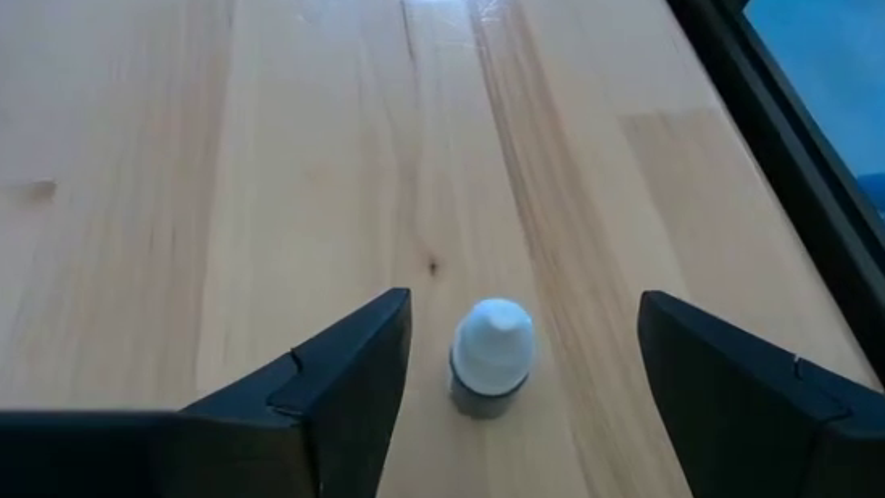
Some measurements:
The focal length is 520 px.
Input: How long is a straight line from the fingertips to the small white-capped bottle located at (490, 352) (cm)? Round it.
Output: ~1 cm.
